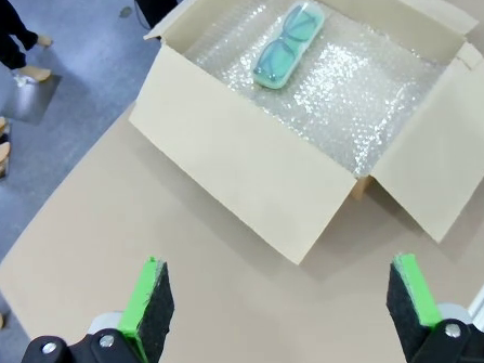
- What's the distance between the mint-green case near (290, 43) and the box near (242, 172)? Give it in centimeters. Roughly is fine. Leave out the unit.
= 23
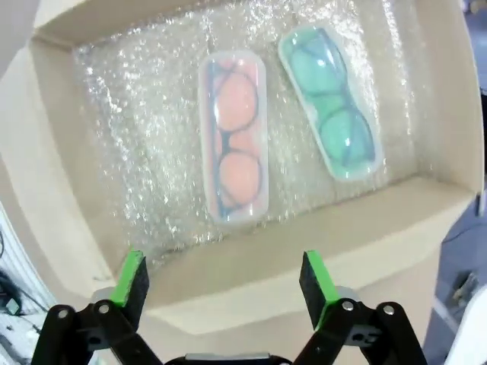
- What's the distance between the pink case near (233, 138) and the mint-green case near (331, 103)? Give it in centimeters. Roughly is fine. Leave out the unit.
= 10
